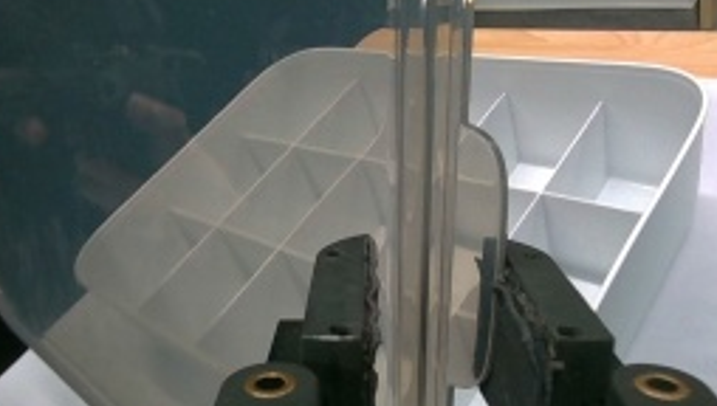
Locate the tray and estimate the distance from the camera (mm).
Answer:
(597, 133), 339 mm

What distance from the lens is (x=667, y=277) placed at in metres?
0.306

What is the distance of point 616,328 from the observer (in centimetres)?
25.0

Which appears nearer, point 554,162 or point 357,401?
point 357,401

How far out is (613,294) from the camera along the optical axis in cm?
23.2

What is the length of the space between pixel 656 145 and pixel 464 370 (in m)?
0.283

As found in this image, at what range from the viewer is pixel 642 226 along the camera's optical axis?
0.782ft

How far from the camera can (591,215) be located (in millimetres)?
293

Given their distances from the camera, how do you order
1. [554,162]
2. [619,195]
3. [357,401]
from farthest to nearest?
[554,162]
[619,195]
[357,401]

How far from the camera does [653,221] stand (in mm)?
249

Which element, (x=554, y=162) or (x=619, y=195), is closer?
(x=619, y=195)

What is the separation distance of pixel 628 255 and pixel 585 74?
0.139 metres

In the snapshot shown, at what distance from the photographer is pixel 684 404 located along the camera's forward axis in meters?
0.063

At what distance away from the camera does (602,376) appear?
0.073m

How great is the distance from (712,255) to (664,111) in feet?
0.254

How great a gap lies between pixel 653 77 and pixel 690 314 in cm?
12.0

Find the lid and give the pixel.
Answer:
[128, 80]

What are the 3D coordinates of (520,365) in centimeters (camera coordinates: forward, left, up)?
(8.0, -2.2, -2.2)

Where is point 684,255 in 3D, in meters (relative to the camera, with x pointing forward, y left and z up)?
(0.312, -0.169, -0.027)
